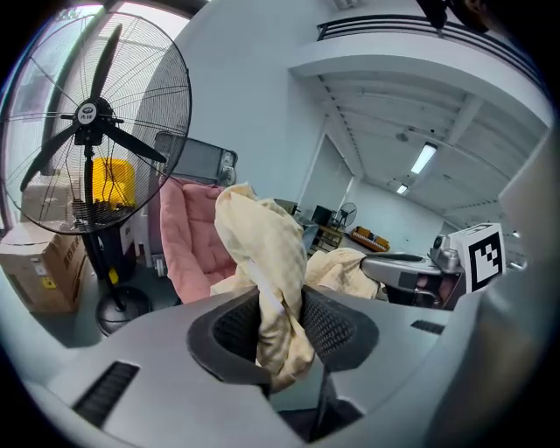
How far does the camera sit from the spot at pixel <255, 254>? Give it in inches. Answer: 3.9
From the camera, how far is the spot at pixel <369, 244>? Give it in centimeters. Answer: 515.8
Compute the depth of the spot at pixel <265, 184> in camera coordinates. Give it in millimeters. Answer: 1797
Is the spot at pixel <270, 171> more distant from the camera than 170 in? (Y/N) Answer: N.
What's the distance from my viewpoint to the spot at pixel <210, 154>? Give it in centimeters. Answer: 94.0
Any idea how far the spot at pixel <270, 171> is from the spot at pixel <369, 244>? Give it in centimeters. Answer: 556.2
